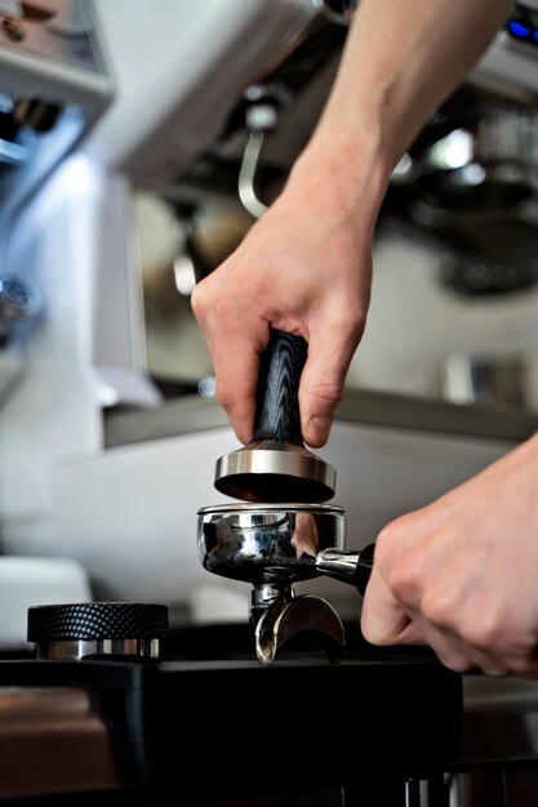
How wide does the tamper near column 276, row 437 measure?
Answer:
2.2 inches
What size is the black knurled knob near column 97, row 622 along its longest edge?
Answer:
2.5 inches
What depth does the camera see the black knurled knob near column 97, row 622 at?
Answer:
30.8 inches
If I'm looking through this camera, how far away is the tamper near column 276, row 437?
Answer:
33.7 inches
